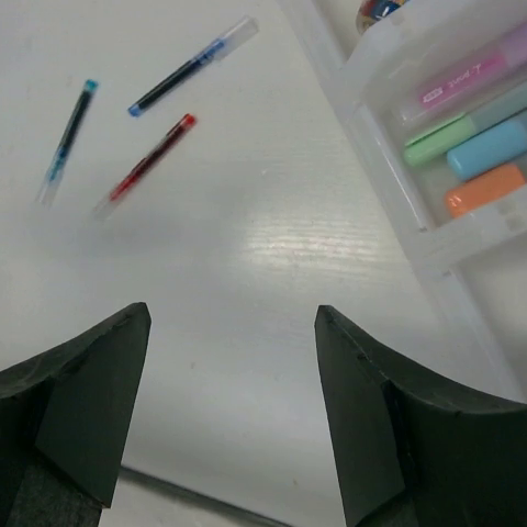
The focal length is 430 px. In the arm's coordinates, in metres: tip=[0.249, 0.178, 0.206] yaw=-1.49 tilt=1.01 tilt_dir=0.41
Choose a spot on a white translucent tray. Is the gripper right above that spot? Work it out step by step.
White translucent tray: pixel (435, 236)
Going straight down, the gripper lands at: (358, 300)
Offset right in the image ~ 0.057 m
Offset up in the image ~ 0.039 m
Image right, in the arm's axes = (cos(yaw), sin(yaw)) = (cos(-1.49), sin(-1.49)) = (0.081, -0.997)
Image up, in the arm's axes = (-sin(yaw), cos(yaw)) = (0.997, 0.081)
Move = offset right * image right + offset up * image up = 0.057 * (0.081, -0.997) + 0.039 * (0.997, 0.081) = (0.044, -0.054) m
New position = tip + move = (0.249, 0.178) + (0.044, -0.054) = (0.293, 0.124) m
Length of the move = sqrt(0.044**2 + (-0.054)**2) = 0.070 m
Lined up (within 0.02 m)? 0.070 >= 0.02, so no
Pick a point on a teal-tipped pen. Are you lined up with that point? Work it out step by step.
Teal-tipped pen: pixel (68, 130)
Going straight down, the gripper lands at: (358, 300)
Offset right in the image ~ -0.295 m
Offset up in the image ~ 0.173 m
Image right, in the arm's axes = (cos(yaw), sin(yaw)) = (cos(-1.49), sin(-1.49)) = (0.081, -0.997)
Image up, in the arm's axes = (-sin(yaw), cos(yaw)) = (0.997, 0.081)
Move = offset right * image right + offset up * image up = -0.295 * (0.081, -0.997) + 0.173 * (0.997, 0.081) = (0.149, 0.308) m
New position = tip + move = (0.249, 0.178) + (0.149, 0.308) = (0.398, 0.486) m
Length of the move = sqrt(0.149**2 + 0.308**2) = 0.342 m
Lined up (within 0.02 m)? 0.342 >= 0.02, so no
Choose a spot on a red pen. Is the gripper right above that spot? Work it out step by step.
Red pen: pixel (147, 163)
Going straight down, the gripper lands at: (358, 300)
Offset right in the image ~ -0.191 m
Offset up in the image ~ 0.126 m
Image right, in the arm's axes = (cos(yaw), sin(yaw)) = (cos(-1.49), sin(-1.49)) = (0.081, -0.997)
Image up, in the arm's axes = (-sin(yaw), cos(yaw)) = (0.997, 0.081)
Move = offset right * image right + offset up * image up = -0.191 * (0.081, -0.997) + 0.126 * (0.997, 0.081) = (0.110, 0.201) m
New position = tip + move = (0.249, 0.178) + (0.110, 0.201) = (0.359, 0.379) m
Length of the move = sqrt(0.110**2 + 0.201**2) = 0.229 m
Lined up (within 0.02 m)? 0.229 >= 0.02, so no
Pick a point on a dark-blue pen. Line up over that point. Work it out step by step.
Dark-blue pen: pixel (182, 71)
Going straight down, the gripper lands at: (358, 300)
Offset right in the image ~ -0.154 m
Offset up in the image ~ 0.206 m
Image right, in the arm's axes = (cos(yaw), sin(yaw)) = (cos(-1.49), sin(-1.49)) = (0.081, -0.997)
Image up, in the arm's axes = (-sin(yaw), cos(yaw)) = (0.997, 0.081)
Move = offset right * image right + offset up * image up = -0.154 * (0.081, -0.997) + 0.206 * (0.997, 0.081) = (0.193, 0.170) m
New position = tip + move = (0.249, 0.178) + (0.193, 0.170) = (0.442, 0.348) m
Length of the move = sqrt(0.193**2 + 0.170**2) = 0.257 m
Lined up to begin with (within 0.02 m)? 0.257 >= 0.02, so no
